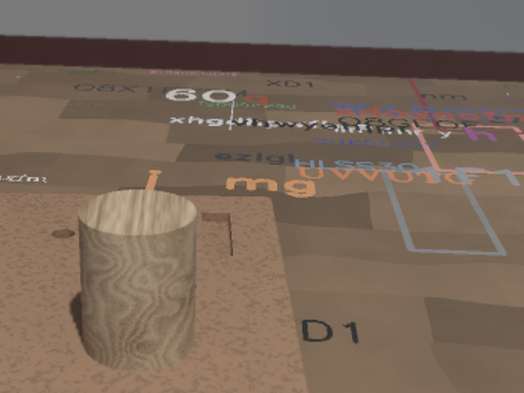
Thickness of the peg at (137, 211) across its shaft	3.7 centimetres
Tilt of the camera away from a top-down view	68 degrees
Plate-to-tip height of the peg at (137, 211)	4.6 centimetres
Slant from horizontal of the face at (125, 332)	90 degrees
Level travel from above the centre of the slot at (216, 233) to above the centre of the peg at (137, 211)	9.1 centimetres
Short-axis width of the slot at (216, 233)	1.2 centimetres
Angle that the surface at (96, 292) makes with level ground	90 degrees
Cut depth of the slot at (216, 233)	0.4 centimetres
